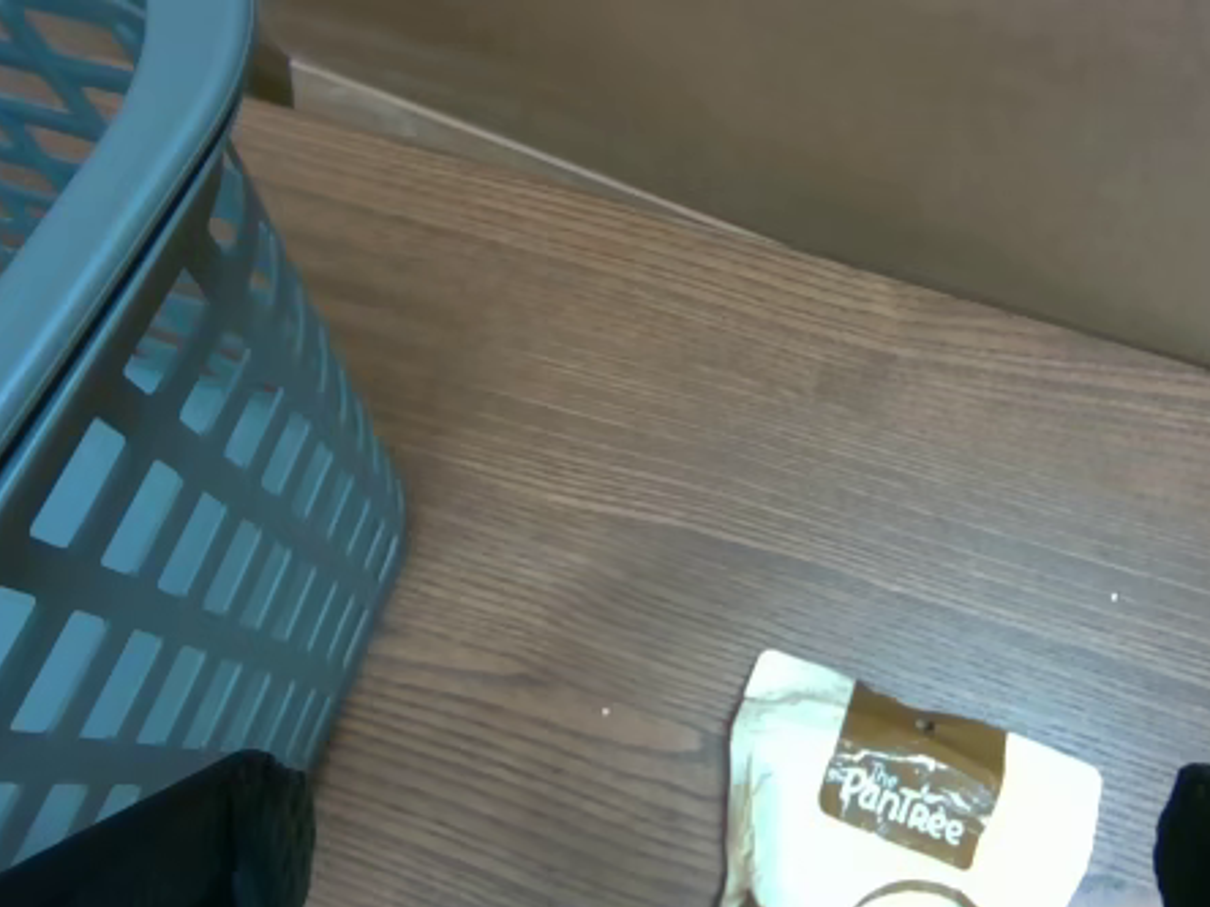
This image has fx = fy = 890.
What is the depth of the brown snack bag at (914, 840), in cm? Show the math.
Real span ≈ 14.8 cm
Opposite edges: (728, 814), (1084, 865)
Span in the image = √((1084 − 728)² + (865 − 814)²) = 360 px
Distance from the camera = focal length × real span ÷ span in the image = 890 × 14.8 ÷ 360 = 36.6 cm
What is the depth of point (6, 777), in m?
0.176
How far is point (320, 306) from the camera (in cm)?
46.6
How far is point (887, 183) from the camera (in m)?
0.445
